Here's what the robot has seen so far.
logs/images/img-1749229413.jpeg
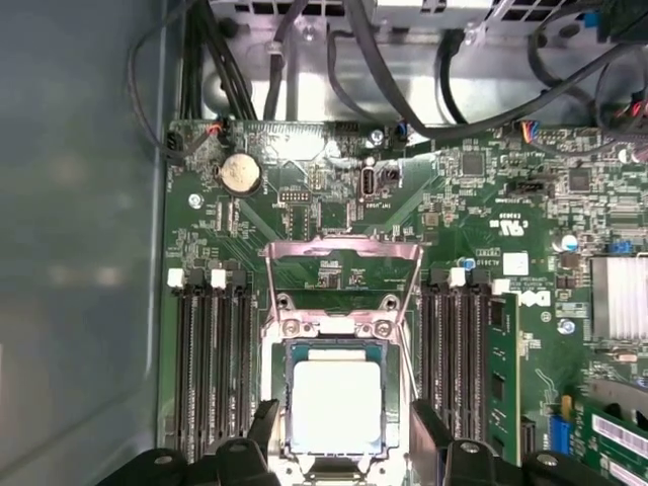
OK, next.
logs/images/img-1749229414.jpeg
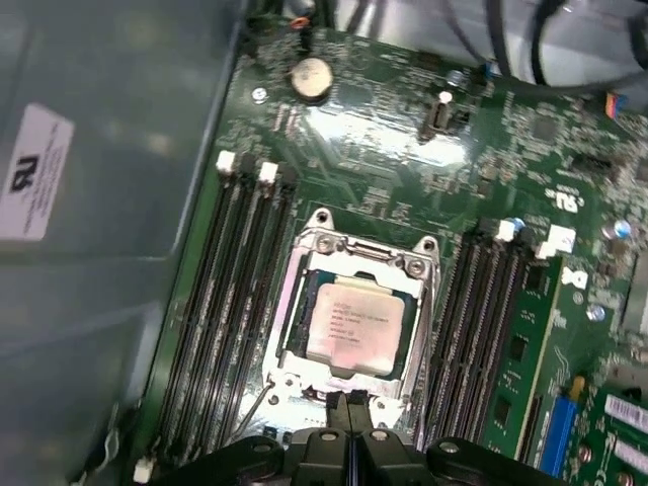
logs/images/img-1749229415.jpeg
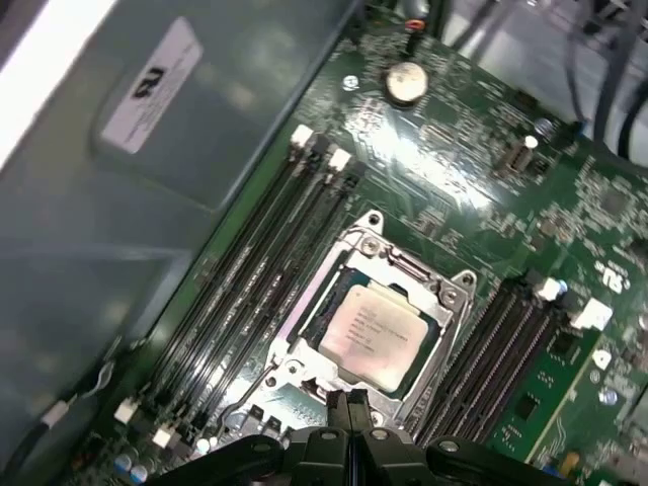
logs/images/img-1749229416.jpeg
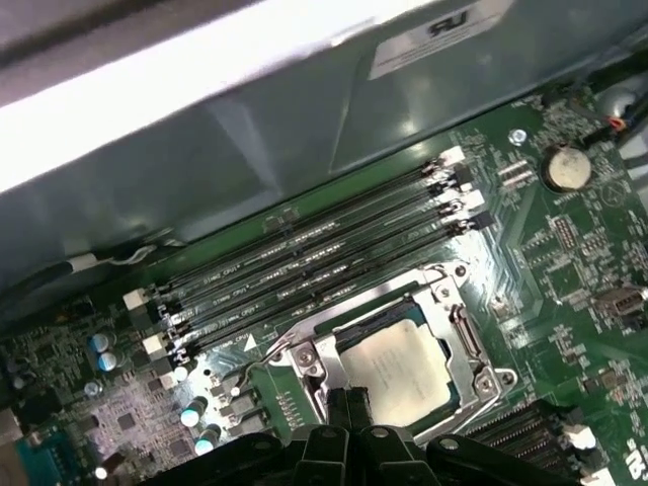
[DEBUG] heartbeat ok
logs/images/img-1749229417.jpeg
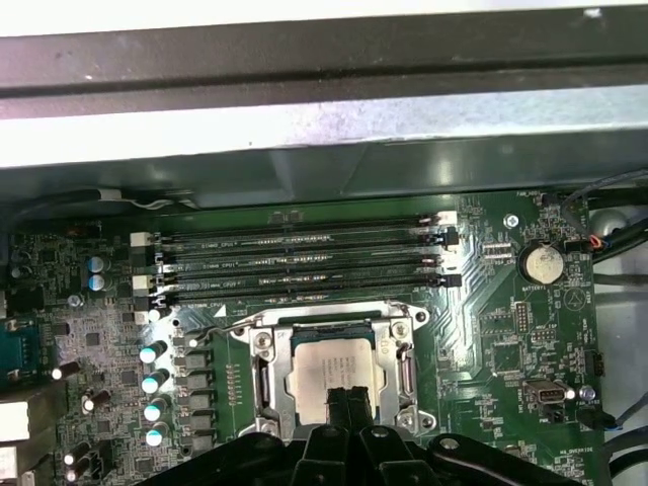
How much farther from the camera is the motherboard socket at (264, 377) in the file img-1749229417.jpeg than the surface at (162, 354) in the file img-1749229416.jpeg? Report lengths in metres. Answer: 0.038
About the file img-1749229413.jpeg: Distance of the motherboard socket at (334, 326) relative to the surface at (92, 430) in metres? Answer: 0.111
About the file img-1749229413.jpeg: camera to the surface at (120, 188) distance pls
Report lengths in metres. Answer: 0.169
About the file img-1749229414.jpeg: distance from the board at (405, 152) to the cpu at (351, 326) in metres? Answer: 0.092
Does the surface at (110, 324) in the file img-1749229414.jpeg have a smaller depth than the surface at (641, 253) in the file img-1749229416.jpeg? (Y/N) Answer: Y
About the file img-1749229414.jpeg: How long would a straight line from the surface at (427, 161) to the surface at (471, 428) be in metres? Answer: 0.137
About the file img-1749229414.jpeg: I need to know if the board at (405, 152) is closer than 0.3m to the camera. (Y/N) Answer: Y
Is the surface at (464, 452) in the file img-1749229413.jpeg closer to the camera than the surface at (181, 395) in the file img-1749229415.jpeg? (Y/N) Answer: Y
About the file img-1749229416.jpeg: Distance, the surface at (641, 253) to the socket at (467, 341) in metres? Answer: 0.098
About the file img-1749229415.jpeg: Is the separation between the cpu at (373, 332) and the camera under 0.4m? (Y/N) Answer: Y
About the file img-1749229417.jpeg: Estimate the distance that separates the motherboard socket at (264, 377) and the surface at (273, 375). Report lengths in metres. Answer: 0.005
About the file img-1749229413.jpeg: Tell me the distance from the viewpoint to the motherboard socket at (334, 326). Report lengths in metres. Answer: 0.203
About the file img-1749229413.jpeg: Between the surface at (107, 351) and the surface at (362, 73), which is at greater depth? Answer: surface at (362, 73)
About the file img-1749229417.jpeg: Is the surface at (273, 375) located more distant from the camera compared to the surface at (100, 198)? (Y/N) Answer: Y
